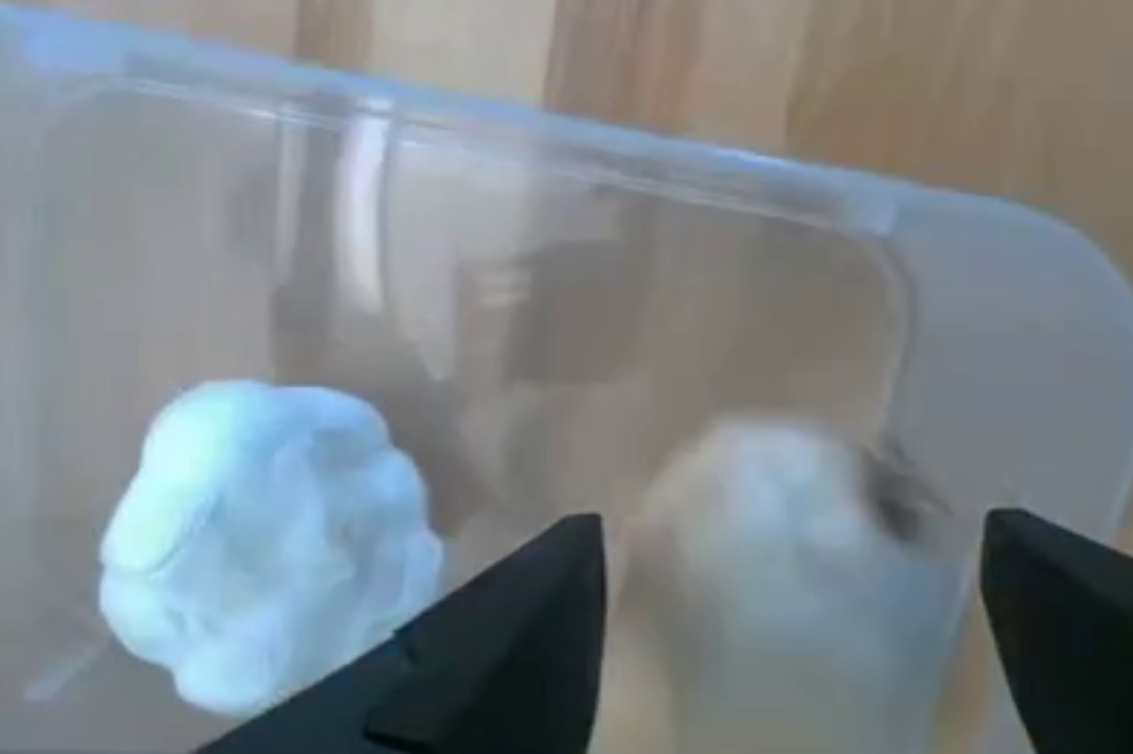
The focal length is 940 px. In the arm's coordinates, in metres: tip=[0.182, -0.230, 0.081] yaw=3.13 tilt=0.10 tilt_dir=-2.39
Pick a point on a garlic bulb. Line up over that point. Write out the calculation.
Garlic bulb: at (787, 564)
Spot straight below the gripper: (722, 375)
Offset right in the image ≈ 0.015 m
Offset up in the image ≈ -0.044 m
Image right, in the arm's axes = (cos(yaw), sin(yaw)) = (cos(3.13), sin(3.13)) = (-1.000, 0.012)
Image up, in the arm's axes = (-sin(yaw), cos(yaw)) = (-0.012, -1.000)
Move = offset right × image right + offset up × image up = 0.015 × (-1.000, 0.012) + (-0.044) × (-0.012, -1.000) = (-0.014, 0.044) m
Goal = tip + move = (0.182, -0.230) + (-0.014, 0.044) = (0.168, -0.186) m
Distance to move = √((-0.014)² + 0.044²) = 0.046 m
Lined up to begin with (within 0.02 m)? 0.046 ≥ 0.02, so no
